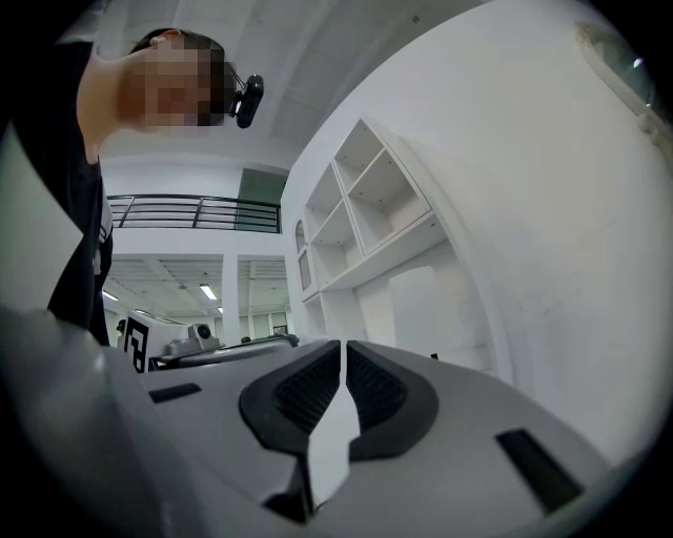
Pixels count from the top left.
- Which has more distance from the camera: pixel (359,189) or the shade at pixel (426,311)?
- Pixel (359,189).
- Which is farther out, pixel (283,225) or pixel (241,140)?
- Pixel (241,140).
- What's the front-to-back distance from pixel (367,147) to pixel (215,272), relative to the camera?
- 1.87 meters.
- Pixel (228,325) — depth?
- 1.64 meters.
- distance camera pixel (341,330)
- 0.77 meters.
